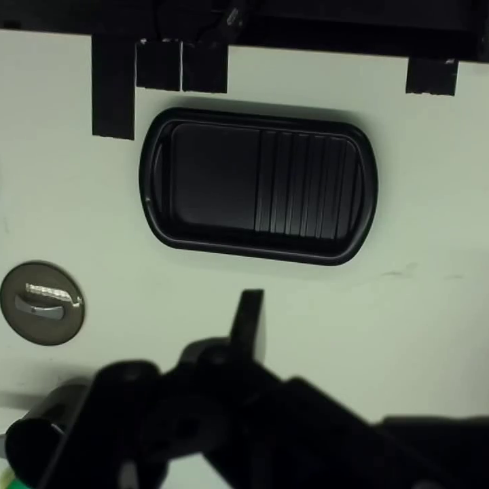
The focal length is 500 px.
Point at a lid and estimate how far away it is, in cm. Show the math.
Position in the image: (42, 303)
Endpoints: (10, 271), (73, 335)
Apparent span = sqrt((73 - 10)**2 + (335 - 271)**2) = 90 px
Physical span ~ 11.2 cm
Depth = focal length * physical span / apparent span = 500 * 11.2 / 90 = 62.2 cm
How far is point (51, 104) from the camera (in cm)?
56.8
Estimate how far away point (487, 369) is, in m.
0.607
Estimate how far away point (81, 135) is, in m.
0.574
